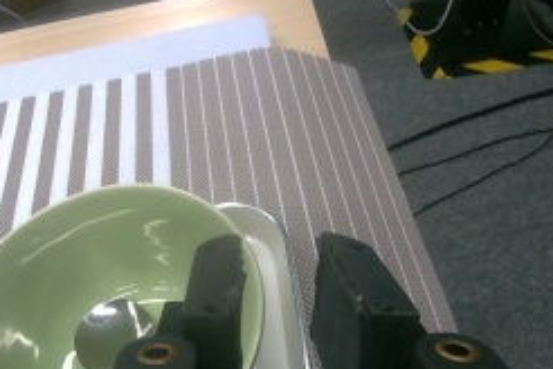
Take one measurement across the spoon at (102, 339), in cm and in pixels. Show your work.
Actual span ~ 3.5 cm
Edge pixels: (81, 362), (136, 304)
Apparent span = sqrt((136 - 81)**2 + (362 - 304)**2) = 80 px
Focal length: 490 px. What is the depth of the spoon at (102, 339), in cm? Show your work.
Distance from the camera = focal length * actual span / apparent span = 490 * 3.5 / 80 = 21.4 cm
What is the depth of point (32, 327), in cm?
21.8
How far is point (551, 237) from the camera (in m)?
0.970
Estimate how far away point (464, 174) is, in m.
1.092
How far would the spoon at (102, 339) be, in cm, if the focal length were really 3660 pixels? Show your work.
Distance from the camera = focal length * actual span / apparent span = 3660 * 3.5 / 80 = 160.1 cm
